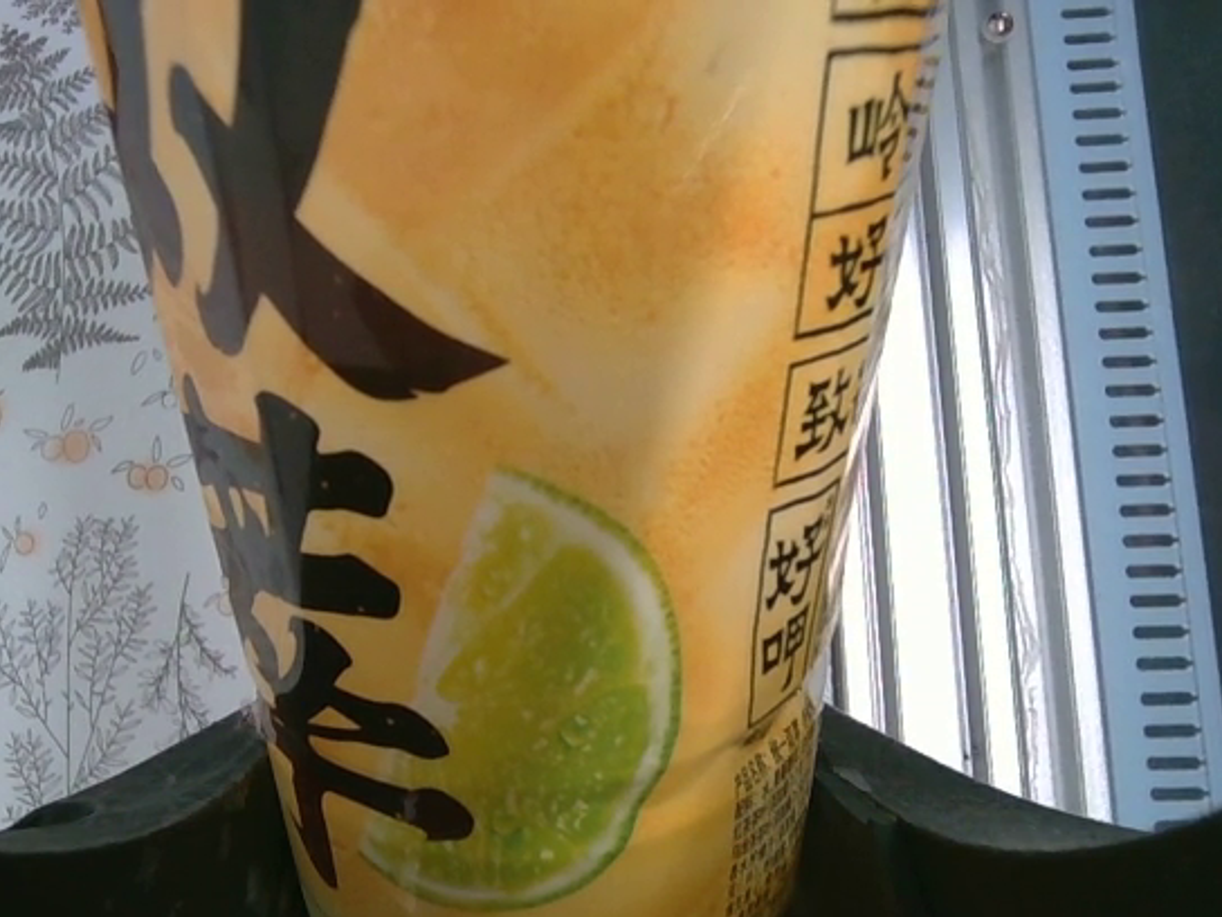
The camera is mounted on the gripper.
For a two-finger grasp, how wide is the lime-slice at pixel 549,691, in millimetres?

20mm

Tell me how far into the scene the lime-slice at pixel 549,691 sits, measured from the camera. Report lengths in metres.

0.065m

